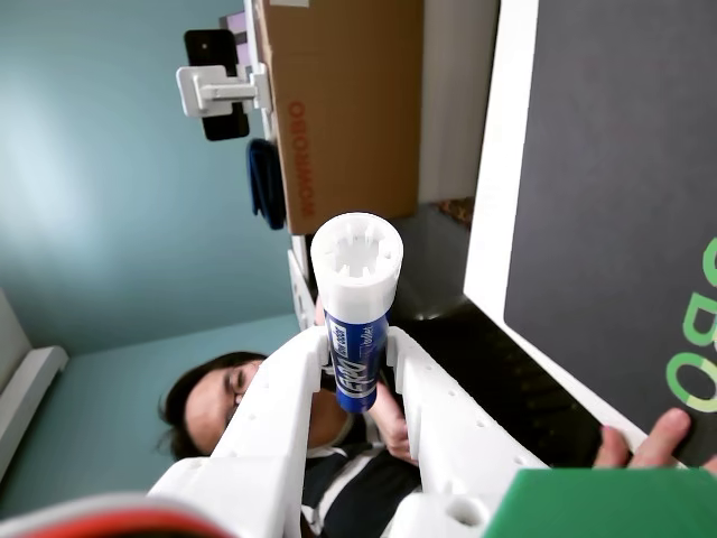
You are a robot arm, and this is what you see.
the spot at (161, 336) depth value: 12 feet.
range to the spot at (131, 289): 11 feet.
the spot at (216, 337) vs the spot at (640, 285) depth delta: 12 feet.
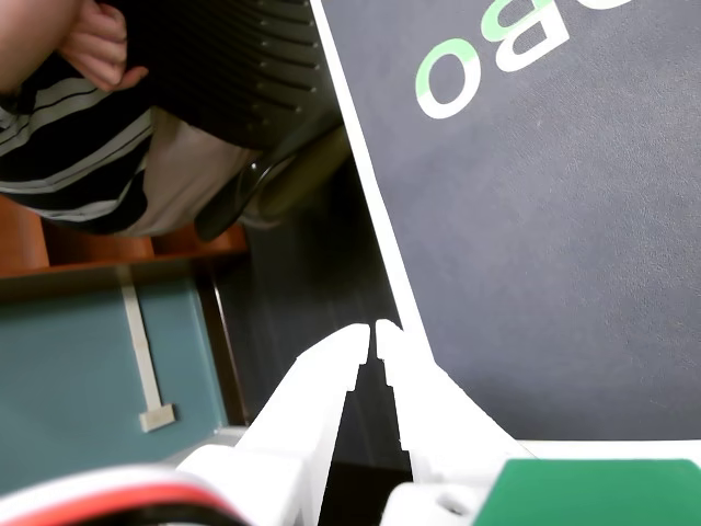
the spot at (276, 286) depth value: 4 feet.
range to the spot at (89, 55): 1 foot.
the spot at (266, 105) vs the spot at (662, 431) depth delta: 1 foot.
